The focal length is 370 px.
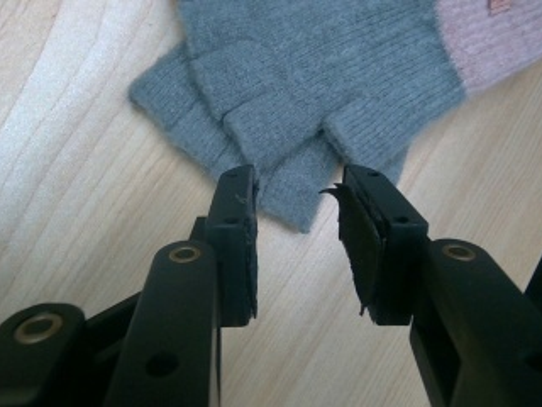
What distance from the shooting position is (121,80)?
15.0cm

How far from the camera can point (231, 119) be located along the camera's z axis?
15.0cm

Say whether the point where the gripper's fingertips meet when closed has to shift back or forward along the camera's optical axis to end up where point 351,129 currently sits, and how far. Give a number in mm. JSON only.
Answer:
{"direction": "forward", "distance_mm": 39}

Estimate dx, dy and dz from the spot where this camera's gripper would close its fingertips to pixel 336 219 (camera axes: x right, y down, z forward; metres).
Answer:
(0.019, 0.000, 0.053)

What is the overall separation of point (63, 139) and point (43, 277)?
5.3 centimetres

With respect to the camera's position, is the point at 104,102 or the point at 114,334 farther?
the point at 104,102

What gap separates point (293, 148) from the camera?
0.16 m

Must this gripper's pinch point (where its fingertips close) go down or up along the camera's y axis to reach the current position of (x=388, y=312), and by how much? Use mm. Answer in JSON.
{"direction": "down", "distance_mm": 18}

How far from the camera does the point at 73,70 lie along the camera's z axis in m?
0.15

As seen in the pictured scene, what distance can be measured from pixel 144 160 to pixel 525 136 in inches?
7.62

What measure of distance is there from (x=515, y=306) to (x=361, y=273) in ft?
0.12

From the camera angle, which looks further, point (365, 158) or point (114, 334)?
point (365, 158)

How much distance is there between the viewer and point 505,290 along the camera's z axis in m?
0.06

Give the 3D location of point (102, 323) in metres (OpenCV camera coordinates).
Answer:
(-0.031, 0.022, 0.068)

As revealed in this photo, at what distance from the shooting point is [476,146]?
0.611 ft

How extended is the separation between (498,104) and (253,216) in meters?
0.17

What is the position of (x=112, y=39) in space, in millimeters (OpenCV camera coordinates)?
(-65, -67, 151)

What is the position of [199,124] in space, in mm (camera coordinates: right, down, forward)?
(-29, -32, 151)

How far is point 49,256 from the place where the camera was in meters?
0.14

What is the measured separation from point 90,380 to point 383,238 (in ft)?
0.20

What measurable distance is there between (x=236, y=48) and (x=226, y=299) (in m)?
0.11

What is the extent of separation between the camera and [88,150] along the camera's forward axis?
5.74 inches

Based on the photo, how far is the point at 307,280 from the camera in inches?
6.37

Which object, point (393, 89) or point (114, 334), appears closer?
point (114, 334)

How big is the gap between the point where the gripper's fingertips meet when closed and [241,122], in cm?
6.0
